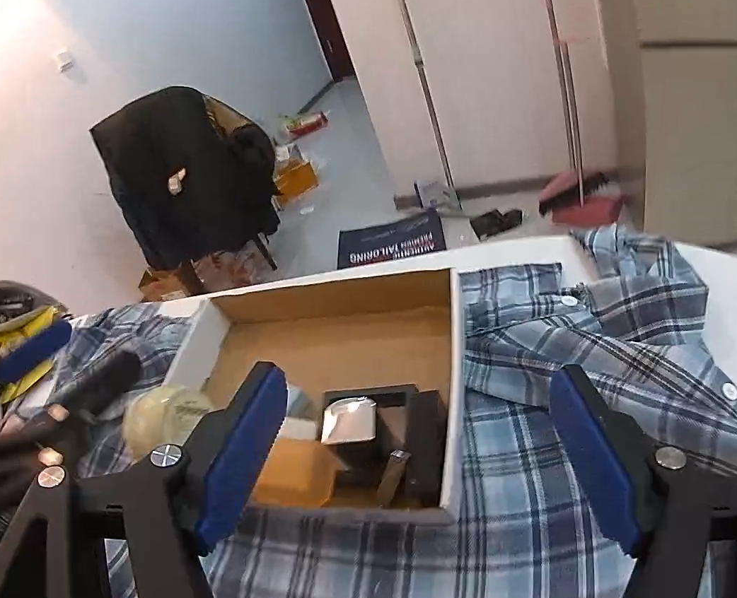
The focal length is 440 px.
### what's the real distance the blue-and-white plaid shirt seen at (523, 490) to the point at (542, 6)
148.4 cm

### what's the real distance the point at (238, 317) to the point at (683, 111)
116.2 cm

### what's the real distance the point at (294, 217) to the point at (134, 91)
114.3 cm

